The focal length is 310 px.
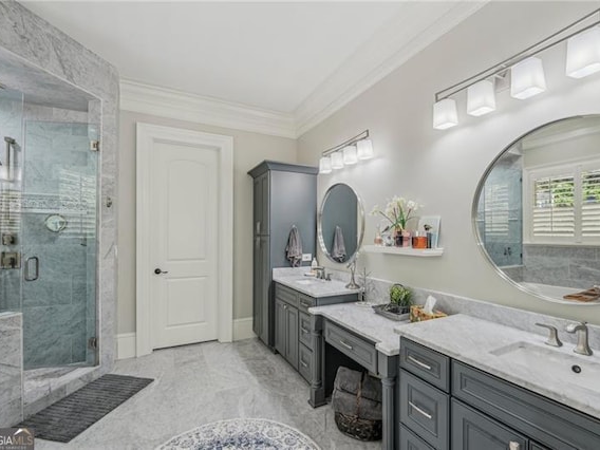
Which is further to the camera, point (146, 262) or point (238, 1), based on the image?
point (146, 262)

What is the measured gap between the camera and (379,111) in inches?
104

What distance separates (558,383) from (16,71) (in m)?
3.64

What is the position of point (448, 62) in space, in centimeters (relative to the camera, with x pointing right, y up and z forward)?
(97, 106, 200)

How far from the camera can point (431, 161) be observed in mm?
2125

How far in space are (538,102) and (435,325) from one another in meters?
1.24

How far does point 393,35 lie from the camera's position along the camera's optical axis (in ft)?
7.60

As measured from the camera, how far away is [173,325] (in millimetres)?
3646

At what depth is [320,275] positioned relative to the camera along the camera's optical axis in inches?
130

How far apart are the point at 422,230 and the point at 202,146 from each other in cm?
279

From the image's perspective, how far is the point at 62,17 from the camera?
236 cm

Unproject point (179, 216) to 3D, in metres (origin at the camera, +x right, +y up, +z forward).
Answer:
(-1.42, 0.11, 3.68)

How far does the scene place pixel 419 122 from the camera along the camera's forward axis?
2.23 m

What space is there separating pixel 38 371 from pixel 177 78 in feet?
9.94

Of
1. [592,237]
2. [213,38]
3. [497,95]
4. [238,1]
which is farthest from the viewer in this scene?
[213,38]

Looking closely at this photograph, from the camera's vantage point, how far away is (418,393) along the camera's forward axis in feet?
4.79

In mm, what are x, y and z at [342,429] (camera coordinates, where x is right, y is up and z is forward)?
(285, -1349, 2043)

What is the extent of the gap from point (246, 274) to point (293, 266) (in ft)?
2.51

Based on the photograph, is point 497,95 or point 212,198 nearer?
point 497,95

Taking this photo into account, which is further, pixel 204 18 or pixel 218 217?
pixel 218 217

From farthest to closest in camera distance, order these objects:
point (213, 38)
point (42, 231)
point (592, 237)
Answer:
point (42, 231) > point (213, 38) > point (592, 237)

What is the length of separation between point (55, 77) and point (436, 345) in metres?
3.28

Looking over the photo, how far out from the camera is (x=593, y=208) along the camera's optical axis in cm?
136
